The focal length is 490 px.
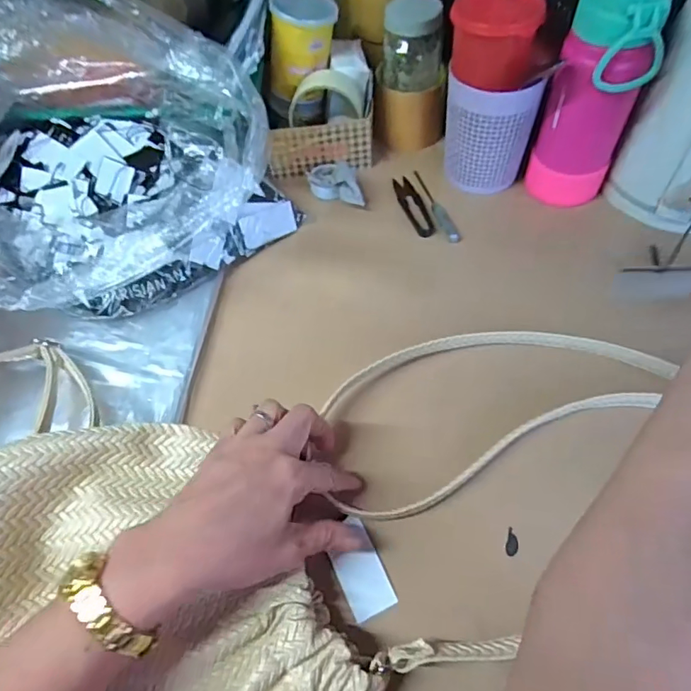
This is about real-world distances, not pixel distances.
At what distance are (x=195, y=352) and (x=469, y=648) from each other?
0.312 meters

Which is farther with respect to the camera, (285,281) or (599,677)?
(285,281)

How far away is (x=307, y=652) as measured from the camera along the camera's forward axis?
27.7 centimetres

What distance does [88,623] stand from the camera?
23.3cm

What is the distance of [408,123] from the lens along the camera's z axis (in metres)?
0.566

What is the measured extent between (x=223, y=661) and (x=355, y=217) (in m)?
0.417

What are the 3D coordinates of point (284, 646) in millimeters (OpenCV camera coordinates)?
(-35, 173, 279)

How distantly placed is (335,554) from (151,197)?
1.194 ft

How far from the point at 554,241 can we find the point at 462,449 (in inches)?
9.24

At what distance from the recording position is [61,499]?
13.23 inches

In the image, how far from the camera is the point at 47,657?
0.228m

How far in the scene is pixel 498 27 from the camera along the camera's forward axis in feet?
1.352

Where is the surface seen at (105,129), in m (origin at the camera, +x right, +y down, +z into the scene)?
(-0.247, -0.221, 0.499)

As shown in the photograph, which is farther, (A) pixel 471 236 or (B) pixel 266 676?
(A) pixel 471 236

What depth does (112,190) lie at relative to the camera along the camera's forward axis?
47.8cm

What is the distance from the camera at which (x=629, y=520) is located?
20.4 centimetres

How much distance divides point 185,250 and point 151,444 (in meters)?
0.193

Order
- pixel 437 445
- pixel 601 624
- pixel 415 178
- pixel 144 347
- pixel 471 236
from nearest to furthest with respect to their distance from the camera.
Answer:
pixel 601 624
pixel 437 445
pixel 144 347
pixel 471 236
pixel 415 178

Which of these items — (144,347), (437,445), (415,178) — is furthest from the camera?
(415,178)

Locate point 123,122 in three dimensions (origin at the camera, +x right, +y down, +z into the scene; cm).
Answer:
(-23.2, -23.3, 50.7)

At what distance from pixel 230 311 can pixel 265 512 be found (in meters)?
0.235

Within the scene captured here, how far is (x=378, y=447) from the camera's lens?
391 mm
